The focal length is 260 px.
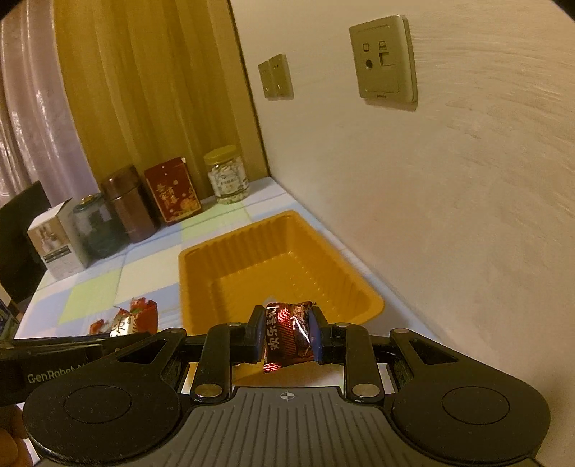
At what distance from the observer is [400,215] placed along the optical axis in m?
0.283

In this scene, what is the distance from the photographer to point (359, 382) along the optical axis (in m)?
0.061

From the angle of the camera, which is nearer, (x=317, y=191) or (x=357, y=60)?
(x=357, y=60)

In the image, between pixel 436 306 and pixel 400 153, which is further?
pixel 436 306

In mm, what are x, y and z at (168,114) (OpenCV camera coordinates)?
(-317, -364, 613)

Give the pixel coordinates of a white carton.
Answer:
(54, 244)

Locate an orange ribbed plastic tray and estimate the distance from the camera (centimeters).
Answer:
(187, 259), 41.9 centimeters

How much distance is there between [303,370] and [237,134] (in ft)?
2.131

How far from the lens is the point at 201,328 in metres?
0.312

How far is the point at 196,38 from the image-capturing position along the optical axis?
0.525 m

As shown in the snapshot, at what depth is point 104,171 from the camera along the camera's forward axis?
2.020 feet

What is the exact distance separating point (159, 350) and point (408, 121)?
0.841 ft

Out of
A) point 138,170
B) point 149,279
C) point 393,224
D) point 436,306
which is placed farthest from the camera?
point 138,170

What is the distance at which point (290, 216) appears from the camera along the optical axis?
44.9 cm

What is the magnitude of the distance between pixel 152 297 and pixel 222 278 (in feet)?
0.484

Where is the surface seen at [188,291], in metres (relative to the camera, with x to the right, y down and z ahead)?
(-0.132, 0.057, 0.348)

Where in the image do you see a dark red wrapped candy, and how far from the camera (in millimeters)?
(288, 334), 126 millimeters

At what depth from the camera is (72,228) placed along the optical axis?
567 millimetres

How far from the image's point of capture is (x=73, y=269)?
0.583m

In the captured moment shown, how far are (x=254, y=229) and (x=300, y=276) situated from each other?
0.111 meters
